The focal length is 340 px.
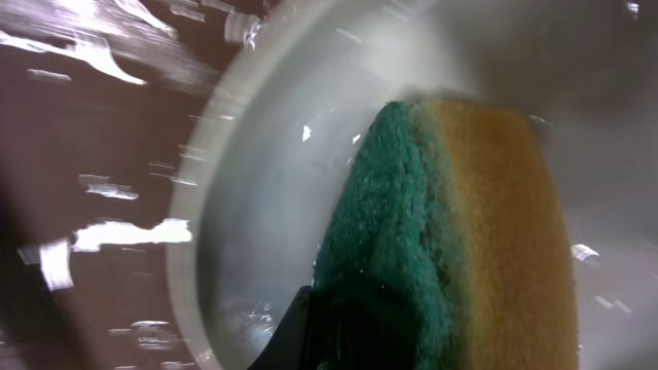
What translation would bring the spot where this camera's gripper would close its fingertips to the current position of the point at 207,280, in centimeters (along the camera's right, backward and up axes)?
(-3.7, -0.9, 0.4)

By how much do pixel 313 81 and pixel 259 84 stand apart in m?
0.013

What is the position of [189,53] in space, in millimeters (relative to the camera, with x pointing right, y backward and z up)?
(-32, -75, 30)

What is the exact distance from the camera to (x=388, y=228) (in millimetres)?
84

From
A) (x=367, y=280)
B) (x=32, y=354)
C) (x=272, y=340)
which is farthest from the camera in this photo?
(x=32, y=354)

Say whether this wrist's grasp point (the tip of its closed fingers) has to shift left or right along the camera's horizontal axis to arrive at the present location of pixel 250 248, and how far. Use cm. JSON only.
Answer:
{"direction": "left", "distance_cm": 2.3}

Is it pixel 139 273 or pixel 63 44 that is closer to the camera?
pixel 63 44

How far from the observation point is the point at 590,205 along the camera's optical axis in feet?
0.328

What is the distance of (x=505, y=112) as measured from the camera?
0.089 metres

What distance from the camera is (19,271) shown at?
0.324 feet

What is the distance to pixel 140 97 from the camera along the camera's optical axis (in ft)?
0.257

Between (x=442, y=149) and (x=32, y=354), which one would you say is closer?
(x=442, y=149)

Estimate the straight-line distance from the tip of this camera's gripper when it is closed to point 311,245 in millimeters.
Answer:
17

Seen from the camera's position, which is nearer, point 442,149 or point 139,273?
point 442,149

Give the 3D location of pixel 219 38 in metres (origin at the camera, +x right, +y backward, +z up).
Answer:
(-0.025, -0.073, 0.033)

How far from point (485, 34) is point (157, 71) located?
2.97 inches

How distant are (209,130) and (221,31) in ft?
0.076

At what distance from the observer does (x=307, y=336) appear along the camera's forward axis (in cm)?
7.1

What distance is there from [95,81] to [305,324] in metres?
0.073

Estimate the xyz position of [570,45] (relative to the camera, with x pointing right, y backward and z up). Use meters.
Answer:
(0.055, -0.075, 0.032)

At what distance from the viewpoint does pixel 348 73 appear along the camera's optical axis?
81mm

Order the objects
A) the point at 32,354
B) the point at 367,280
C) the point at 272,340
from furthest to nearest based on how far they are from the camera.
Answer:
the point at 32,354 → the point at 367,280 → the point at 272,340

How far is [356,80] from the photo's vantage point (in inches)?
3.21

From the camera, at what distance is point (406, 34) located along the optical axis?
7.8 centimetres

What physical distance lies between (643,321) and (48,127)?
0.203 metres

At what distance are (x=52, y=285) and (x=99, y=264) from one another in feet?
0.058

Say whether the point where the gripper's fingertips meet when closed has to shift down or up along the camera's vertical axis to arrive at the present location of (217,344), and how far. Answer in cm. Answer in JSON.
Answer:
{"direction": "down", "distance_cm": 2.3}
